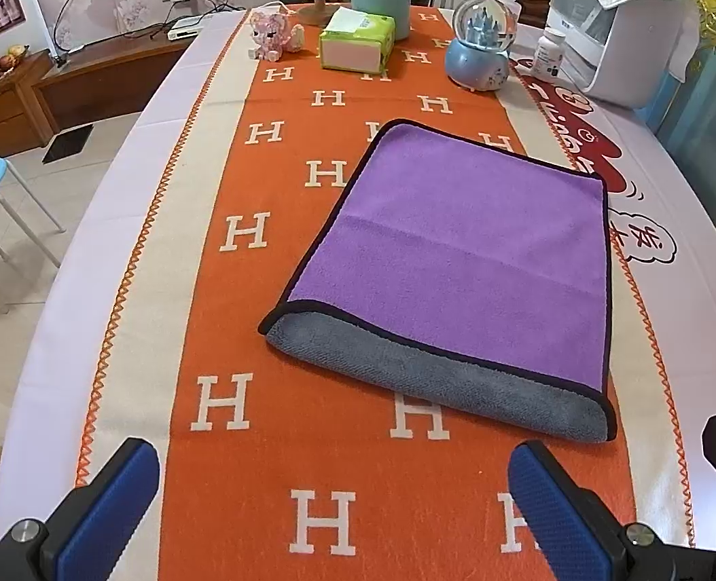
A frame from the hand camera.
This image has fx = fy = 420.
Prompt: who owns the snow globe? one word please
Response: unknown

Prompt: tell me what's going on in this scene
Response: a gripper is reaching over a table where a two-tone cloth lies with one edge folded over. small items like a snow globe and a little toy sit toward the far end. part of a room with a tiled floor shows on the left.

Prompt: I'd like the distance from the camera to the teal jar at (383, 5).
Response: around 617 mm

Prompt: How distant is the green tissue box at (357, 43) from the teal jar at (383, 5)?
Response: around 148 mm

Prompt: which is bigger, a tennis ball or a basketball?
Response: a basketball is much bigger than a tennis ball.

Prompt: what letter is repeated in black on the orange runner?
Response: the repeated letter is an h, but it's a pale cream color, not black.

